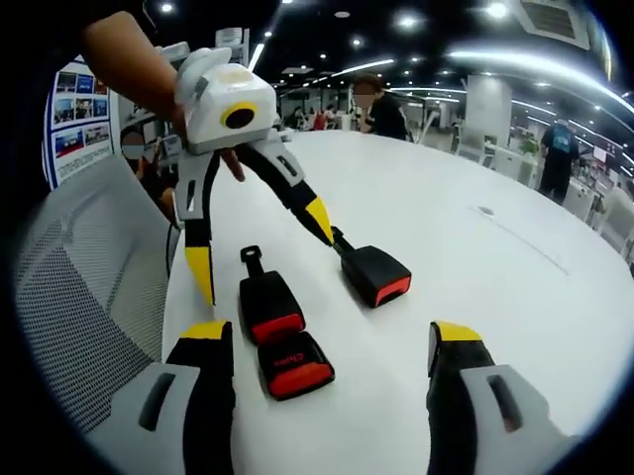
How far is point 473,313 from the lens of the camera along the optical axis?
0.588 feet

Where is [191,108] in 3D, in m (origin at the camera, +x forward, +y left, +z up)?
(0.113, 0.098, 0.095)

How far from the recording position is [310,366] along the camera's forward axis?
129mm

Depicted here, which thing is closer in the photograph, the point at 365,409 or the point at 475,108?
the point at 365,409

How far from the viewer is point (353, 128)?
1.66 m

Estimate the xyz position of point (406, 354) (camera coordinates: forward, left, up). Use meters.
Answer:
(0.155, -0.075, -0.108)

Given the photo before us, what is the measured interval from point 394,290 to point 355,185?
1.145 feet

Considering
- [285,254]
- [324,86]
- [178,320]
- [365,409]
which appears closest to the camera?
[365,409]

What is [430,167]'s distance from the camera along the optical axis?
0.66 m

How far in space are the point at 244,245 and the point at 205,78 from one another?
0.796 feet

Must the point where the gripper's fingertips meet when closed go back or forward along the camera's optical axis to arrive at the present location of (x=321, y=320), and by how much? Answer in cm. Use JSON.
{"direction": "forward", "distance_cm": 7.1}

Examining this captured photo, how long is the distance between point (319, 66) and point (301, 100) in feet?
3.91

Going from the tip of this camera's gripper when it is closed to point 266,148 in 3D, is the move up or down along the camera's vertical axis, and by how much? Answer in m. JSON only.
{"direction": "up", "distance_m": 0.141}

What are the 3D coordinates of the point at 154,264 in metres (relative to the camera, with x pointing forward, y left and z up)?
(0.230, 0.246, -0.044)

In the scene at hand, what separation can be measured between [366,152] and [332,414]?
897 millimetres

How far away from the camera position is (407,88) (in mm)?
4176

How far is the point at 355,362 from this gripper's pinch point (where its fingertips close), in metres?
0.06

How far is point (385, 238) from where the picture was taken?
12.06 inches

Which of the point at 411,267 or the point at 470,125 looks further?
the point at 470,125

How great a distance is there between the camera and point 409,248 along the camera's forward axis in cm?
28.4

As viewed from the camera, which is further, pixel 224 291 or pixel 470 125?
pixel 470 125

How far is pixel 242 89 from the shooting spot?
10.7cm

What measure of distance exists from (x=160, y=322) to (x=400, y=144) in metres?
1.26

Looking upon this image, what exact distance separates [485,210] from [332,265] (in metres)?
0.41

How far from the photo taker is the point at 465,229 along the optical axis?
1.056 ft

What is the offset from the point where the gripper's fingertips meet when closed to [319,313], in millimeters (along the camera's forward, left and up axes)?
(78, 7, -19)

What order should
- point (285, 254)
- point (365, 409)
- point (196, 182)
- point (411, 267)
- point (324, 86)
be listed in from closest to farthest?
1. point (365, 409)
2. point (196, 182)
3. point (411, 267)
4. point (285, 254)
5. point (324, 86)
